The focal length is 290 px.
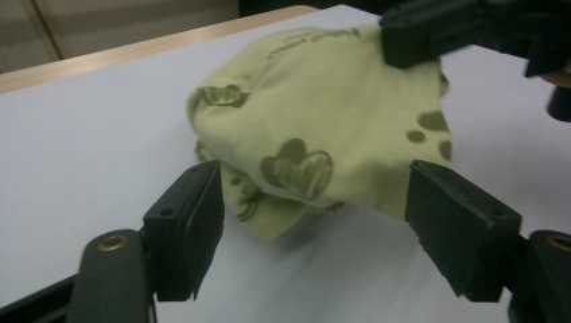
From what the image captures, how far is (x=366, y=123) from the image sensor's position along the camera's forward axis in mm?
114

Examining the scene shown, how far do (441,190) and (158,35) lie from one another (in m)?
1.62

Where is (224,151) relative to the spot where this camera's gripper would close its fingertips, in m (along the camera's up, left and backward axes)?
(0.012, 0.040, -0.030)

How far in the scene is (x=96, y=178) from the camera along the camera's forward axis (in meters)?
0.20

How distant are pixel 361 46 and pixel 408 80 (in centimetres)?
2.6

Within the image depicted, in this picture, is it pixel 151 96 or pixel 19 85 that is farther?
pixel 19 85

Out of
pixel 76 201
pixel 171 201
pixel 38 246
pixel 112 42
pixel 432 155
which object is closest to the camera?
pixel 171 201

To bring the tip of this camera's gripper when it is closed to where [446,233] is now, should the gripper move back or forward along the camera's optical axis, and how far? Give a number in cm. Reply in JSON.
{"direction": "back", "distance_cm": 4.1}

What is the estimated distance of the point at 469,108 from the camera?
30.1cm

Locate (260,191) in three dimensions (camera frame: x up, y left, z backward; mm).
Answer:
(-15, 12, -143)

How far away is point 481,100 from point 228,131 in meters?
0.30

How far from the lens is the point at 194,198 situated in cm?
7.3

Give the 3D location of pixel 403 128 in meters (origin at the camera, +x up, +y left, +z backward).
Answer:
(0.012, -0.043, -0.108)

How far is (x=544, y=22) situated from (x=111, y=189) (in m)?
0.26

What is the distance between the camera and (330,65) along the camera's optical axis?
127 mm

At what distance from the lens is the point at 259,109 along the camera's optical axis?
0.13 m

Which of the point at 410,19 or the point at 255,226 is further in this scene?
the point at 255,226

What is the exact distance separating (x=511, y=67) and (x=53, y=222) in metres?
0.51

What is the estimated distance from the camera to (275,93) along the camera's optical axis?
130 mm

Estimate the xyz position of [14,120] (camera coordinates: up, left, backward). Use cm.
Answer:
(3.4, 23.0, -24.5)

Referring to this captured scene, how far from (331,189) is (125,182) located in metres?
0.16

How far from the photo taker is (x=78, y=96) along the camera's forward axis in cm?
27.8

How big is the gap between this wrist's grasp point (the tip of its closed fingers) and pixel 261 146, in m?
0.02

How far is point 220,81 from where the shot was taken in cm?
17.5

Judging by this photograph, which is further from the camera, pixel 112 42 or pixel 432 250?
pixel 112 42

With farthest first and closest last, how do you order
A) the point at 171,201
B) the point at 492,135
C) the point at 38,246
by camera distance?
1. the point at 492,135
2. the point at 38,246
3. the point at 171,201

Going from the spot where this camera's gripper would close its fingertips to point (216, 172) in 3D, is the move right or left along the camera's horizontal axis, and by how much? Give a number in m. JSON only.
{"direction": "left", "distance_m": 0.030}
